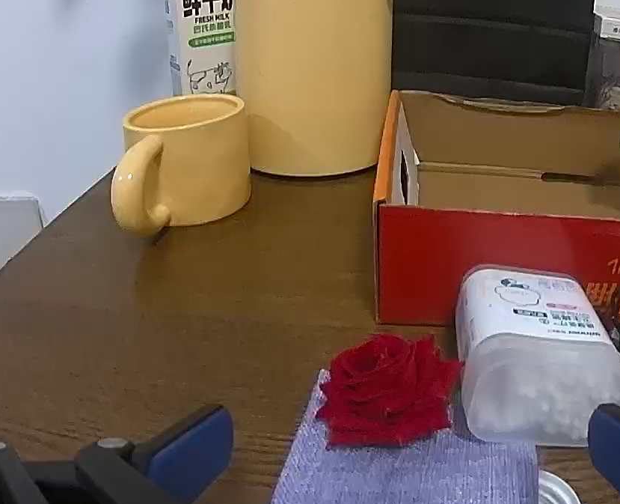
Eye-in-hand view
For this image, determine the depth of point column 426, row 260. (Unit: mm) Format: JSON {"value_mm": 269}
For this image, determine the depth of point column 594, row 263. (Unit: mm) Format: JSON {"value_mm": 251}
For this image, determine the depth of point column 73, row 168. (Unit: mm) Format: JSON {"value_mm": 853}
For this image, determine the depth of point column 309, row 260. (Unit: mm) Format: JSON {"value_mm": 361}
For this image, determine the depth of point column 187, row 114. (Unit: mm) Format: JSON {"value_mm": 450}
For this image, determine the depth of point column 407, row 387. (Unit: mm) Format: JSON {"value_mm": 207}
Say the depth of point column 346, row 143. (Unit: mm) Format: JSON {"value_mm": 465}
